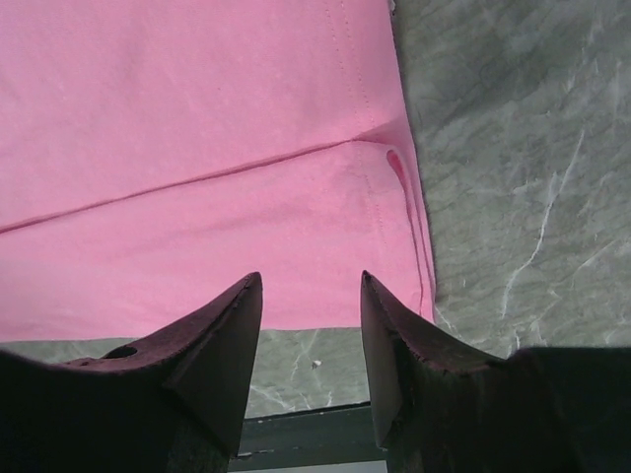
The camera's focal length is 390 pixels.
- Work out how far the gripper fingertips are from the pink cloth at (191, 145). Reply in plain English.
- approx 4.0 inches
